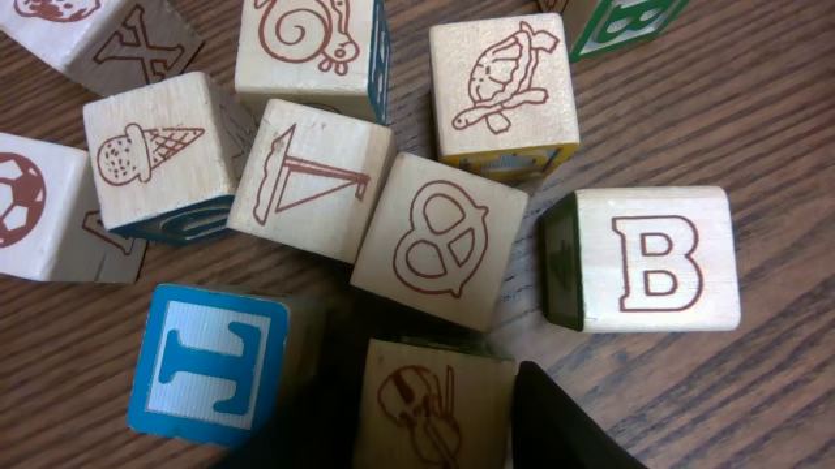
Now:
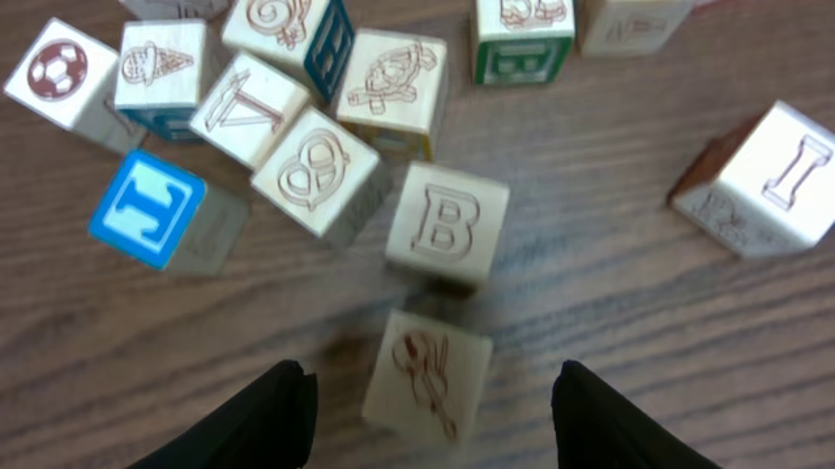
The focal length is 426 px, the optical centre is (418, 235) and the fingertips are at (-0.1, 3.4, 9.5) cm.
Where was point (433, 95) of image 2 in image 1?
[570, 86]
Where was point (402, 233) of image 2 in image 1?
[602, 293]
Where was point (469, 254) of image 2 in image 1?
[703, 293]
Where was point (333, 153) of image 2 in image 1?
[460, 206]
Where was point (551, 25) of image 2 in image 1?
out of view
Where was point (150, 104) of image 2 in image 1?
[160, 209]
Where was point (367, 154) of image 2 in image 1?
[511, 195]
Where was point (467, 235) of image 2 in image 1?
[692, 268]
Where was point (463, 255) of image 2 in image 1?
[697, 297]
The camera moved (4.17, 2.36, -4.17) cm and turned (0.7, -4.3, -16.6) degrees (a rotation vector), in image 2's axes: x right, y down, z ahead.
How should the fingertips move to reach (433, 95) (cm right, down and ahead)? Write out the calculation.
In image 1: (570, 86)
Lens distortion: small
With the camera's turn undone = (570, 86) rotated by (-0.7, 4.3, 16.6) degrees = (643, 143)
Shift in x = 643 − 433 = 210 px
Pixels from centre = 643 − 418 = 225 px
Depth = (focal length × move right − pixels from centre × move ahead) ÷ shift = (426 × 4.17 − 225 × (-4.17)) ÷ 210 = (1776.42 − (-938.25)) ÷ 210 = 2714.67 ÷ 210 = 12.9 cm
Right of the camera = (x − centre x) × depth ÷ focal length = (433 − 418) × 12.9 ÷ 426 = 0.5 cm
Down from the camera = (y − centre y) × depth ÷ focal length = (95 − 235) × 12.9 ÷ 426 = -4.2 cm
Offset = (right, down, depth) − fingertips = (0.5, -4.2, 12.9) − (-0.1, 3.4, 9.5) = (0.6, -7.6, 3.4) cm
Is that point where the fingertips would close? no
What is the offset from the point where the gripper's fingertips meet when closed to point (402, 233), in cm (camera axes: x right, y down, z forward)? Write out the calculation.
In image 1: (602, 293)
Lens distortion: small
With the camera's turn undone = (602, 293) rotated by (-0.7, 4.3, 16.6) degrees = (615, 357)
Shift in x = 615 − 402 = 213 px
Pixels from centre = 615 − 418 = 197 px
Depth = (focal length × move right − pixels from centre × move ahead) ÷ shift = (426 × 4.17 − 197 × (-4.17)) ÷ 213 = (1776.42 − (-821.49)) ÷ 213 = 2597.91 ÷ 213 = 12.2 cm
Right of the camera = (x − centre x) × depth ÷ focal length = (402 − 418) × 12.2 ÷ 426 = -0.5 cm
Down from the camera = (y − centre y) × depth ÷ focal length = (233 − 235) × 12.2 ÷ 426 = -0.1 cm
Offset = (right, down, depth) − fingertips = (-0.5, -0.1, 12.2) − (-0.1, 3.4, 9.5) = (-0.4, -3.5, 2.7) cm
Is that point where the fingertips would close? no
